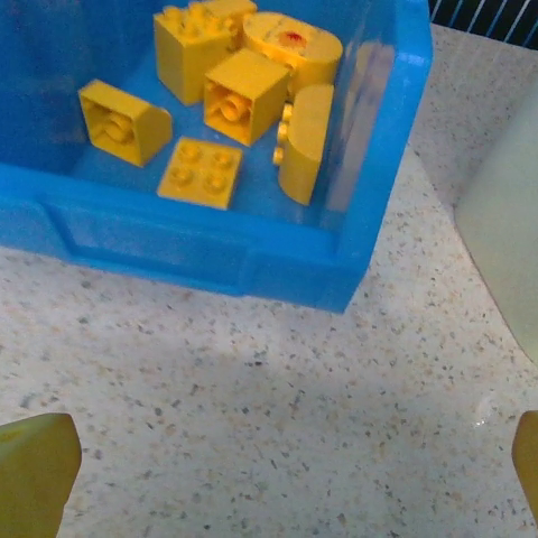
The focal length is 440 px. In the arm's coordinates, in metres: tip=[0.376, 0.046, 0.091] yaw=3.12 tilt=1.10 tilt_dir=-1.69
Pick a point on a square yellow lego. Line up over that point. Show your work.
Square yellow lego: at (246, 89)
Where the gripper would land: (256, 498)
Gap right in the image: about -0.018 m
Gap up in the image: about 0.185 m
Image right, in the arm's axes = (cos(yaw), sin(yaw)) = (cos(3.12), sin(3.12)) = (-1.000, 0.022)
Image up, in the arm's axes = (-sin(yaw), cos(yaw)) = (-0.022, -1.000)
Move = gap right * image right + gap up * image up = -0.018 * (-1.000, 0.022) + 0.185 * (-0.022, -1.000) = (0.014, -0.185) m
Goal = tip + move = (0.376, 0.046) + (0.014, -0.185) = (0.390, -0.139) m
Length of the move = sqrt(0.014^2 + (-0.185)^2) = 0.186 m
Already lined up (within 0.02 m)? 0.186 >= 0.02, so no
